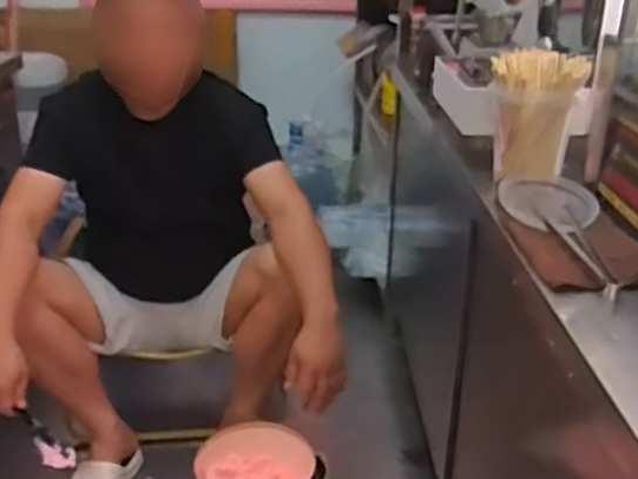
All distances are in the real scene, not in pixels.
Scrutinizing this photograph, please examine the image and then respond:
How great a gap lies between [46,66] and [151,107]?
0.94 metres

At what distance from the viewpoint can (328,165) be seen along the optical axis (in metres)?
2.42

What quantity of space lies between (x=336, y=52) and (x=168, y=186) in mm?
1074

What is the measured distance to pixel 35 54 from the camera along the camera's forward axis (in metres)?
2.19

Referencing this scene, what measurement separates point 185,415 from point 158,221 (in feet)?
2.32

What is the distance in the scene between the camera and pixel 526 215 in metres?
0.91

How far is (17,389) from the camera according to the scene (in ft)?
4.21

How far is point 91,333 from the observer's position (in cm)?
154.1

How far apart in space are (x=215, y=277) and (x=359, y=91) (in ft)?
3.47

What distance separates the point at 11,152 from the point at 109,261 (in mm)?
552

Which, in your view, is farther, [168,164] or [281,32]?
[281,32]

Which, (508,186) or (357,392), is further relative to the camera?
(357,392)

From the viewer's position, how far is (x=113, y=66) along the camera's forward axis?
4.634ft

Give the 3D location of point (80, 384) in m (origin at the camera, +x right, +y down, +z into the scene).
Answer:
(-0.480, 0.291, 1.515)

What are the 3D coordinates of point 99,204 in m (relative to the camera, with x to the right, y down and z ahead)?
(-0.449, -0.071, 1.542)

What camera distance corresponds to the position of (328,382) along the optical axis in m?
1.34

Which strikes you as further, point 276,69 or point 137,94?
point 276,69

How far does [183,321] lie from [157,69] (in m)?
0.53

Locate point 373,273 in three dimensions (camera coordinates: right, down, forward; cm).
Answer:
(15.7, 9.8, 219.1)

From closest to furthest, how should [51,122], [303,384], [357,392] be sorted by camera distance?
[303,384], [51,122], [357,392]

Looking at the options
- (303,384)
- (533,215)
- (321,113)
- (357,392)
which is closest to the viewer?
(533,215)

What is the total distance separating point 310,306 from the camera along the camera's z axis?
4.530 ft

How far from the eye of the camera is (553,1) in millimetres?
1055
